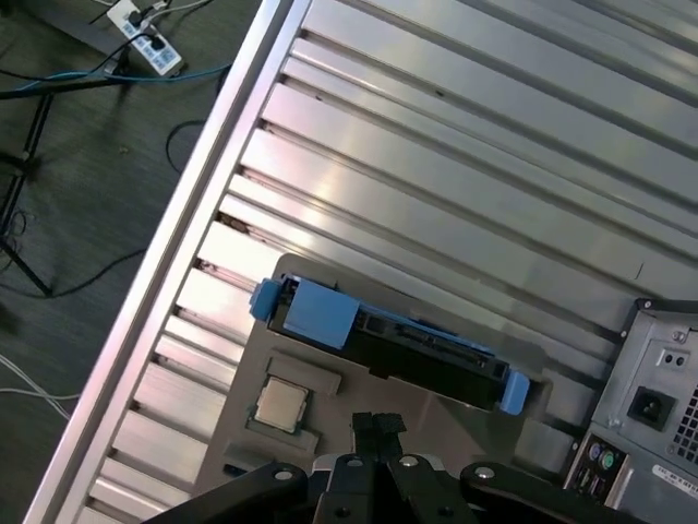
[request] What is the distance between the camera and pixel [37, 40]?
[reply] About 45.6 in.
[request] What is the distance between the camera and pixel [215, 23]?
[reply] About 47.0 in.
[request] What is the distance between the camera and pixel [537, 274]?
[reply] About 13.3 in.
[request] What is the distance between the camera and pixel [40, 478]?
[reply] About 45.8 in.
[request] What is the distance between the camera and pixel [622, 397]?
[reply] About 12.4 in.
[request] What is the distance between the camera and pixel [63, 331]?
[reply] About 45.9 in.
